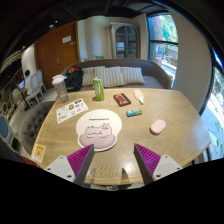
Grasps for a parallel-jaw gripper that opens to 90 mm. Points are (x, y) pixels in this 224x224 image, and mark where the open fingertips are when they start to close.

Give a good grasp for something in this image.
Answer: [[132, 109], [136, 118]]

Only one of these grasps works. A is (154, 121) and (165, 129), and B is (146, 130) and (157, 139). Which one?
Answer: A

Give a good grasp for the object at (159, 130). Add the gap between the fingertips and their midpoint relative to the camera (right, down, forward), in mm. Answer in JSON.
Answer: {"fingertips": [[152, 122], [163, 132]], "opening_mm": 79, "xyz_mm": [226, 76, 383]}

